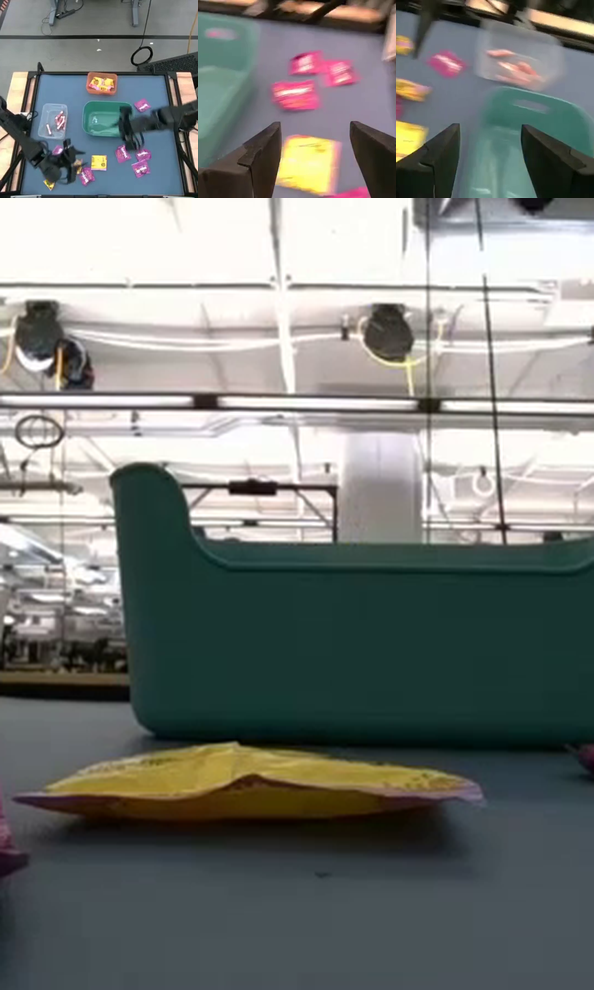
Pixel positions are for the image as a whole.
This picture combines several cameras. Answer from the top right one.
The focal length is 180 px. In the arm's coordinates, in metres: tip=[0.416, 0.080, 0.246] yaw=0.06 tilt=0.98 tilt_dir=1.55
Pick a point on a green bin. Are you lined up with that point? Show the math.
Green bin: pixel (551, 122)
Spot straight below the gripper: (465, 192)
Error right in the picture: about 0.155 m
Error up in the picture: about 0.112 m
Picture right, in the arm's axes = (cos(yaw), sin(yaw)) = (cos(0.06), sin(0.06)) = (0.998, 0.060)
Picture up, in the arm's axes = (-sin(yaw), cos(yaw)) = (-0.060, 0.998)
Move = error right * picture right + error up * picture up = 0.155 * (0.998, 0.060) + 0.112 * (-0.060, 0.998) = (0.148, 0.121) m
Target = tip + move = (0.416, 0.080) + (0.148, 0.121) = (0.564, 0.201) m
Distance to move = sqrt(0.148^2 + 0.121^2) = 0.191 m
Lined up (within 0.02 m)? 0.191 >= 0.02, so no
